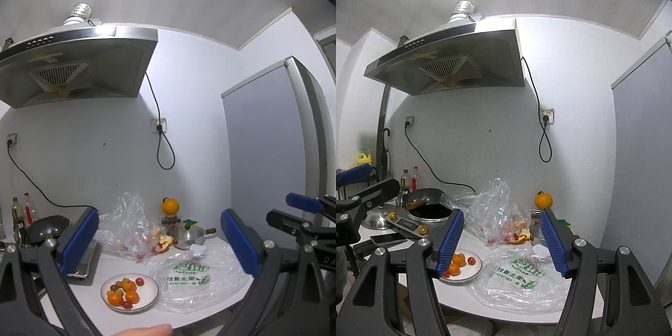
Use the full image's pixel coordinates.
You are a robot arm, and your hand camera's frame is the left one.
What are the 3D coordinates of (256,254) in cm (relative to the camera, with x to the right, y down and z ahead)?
(4.8, 4.6, 6.6)

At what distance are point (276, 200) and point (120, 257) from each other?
733 millimetres

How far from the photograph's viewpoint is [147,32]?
0.402 meters

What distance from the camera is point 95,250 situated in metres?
0.631

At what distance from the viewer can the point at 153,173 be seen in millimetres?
937

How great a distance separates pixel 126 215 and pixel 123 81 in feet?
2.135

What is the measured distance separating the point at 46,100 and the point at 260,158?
125.0 cm

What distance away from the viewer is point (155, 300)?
13.01 inches

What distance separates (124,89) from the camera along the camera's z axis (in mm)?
806

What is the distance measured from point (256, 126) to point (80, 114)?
96.2cm

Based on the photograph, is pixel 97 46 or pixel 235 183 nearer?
pixel 97 46

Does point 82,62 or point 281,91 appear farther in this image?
point 82,62

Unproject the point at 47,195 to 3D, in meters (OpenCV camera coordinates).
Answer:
(-0.710, 0.165, 0.728)

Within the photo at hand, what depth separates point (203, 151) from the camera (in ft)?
3.444

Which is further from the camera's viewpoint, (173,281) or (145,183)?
(145,183)

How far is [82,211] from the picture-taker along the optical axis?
2.625 feet

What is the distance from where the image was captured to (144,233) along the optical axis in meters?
0.641

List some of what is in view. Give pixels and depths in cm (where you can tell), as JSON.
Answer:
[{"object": "crumpled clear bag", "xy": [129, 222]}, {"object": "white table", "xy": [113, 261], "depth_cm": 55.9}, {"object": "flattened printed plastic bag", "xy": [193, 278], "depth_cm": 44.9}, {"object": "white plate", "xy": [145, 297], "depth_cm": 35.1}, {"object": "small steel pot", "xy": [189, 237], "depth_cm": 69.2}]
